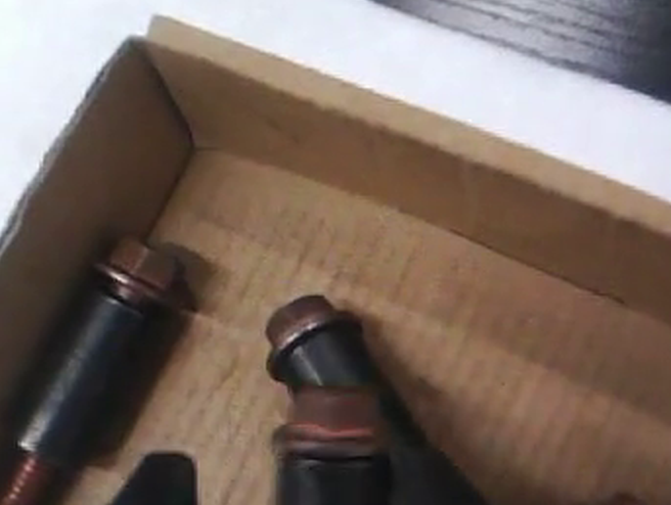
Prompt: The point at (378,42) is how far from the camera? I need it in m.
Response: I'd say 0.210 metres.

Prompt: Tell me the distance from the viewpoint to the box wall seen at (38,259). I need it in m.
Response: About 0.183 metres from the camera.

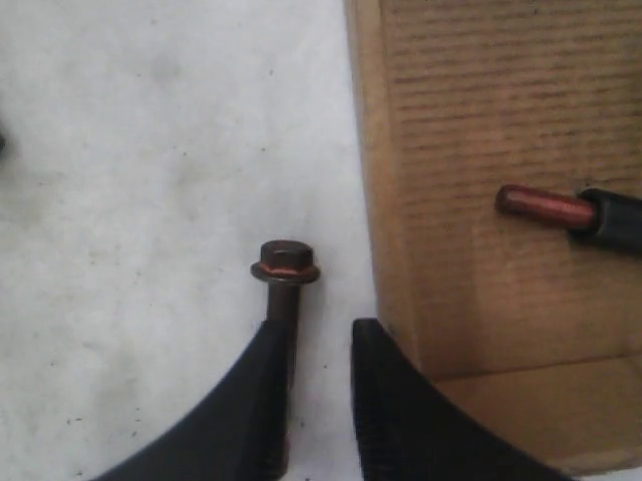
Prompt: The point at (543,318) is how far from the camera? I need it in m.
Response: I'd say 0.161 metres.

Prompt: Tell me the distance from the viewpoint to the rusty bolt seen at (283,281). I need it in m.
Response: About 0.140 metres from the camera.

